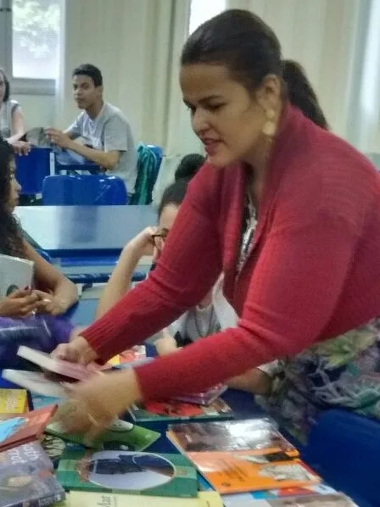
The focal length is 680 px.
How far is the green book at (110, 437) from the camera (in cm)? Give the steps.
Opposite edges: (45, 431), (160, 437)
True size ≈ 18.9 cm
Size in the image = √((160 − 45)² + (437 − 431)²) = 115 px
Depth = focal length × true size / size in the image = 680 × 18.9 / 115 = 111.8 cm
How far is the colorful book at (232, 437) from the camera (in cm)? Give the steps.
Opposite edges: (166, 434), (285, 437)
True size ≈ 20.0 cm
Size in the image = √((285 − 166)² + (437 − 434)²) = 119 px
Depth = focal length × true size / size in the image = 680 × 20.0 / 119 = 114.3 cm
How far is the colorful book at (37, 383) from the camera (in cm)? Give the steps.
Opposite edges: (2, 371), (66, 393)
True size ≈ 11.4 cm
Size in the image = √((66 − 2)² + (393 − 371)²) = 68 px
Depth = focal length × true size / size in the image = 680 × 11.4 / 68 = 114.0 cm
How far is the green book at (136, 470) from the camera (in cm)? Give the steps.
Opposite edges: (56, 468), (197, 476)
True size ≈ 21.0 cm
Size in the image = √((197 − 56)² + (476 − 468)²) = 141 px
Depth = focal length × true size / size in the image = 680 × 21.0 / 141 = 101.3 cm
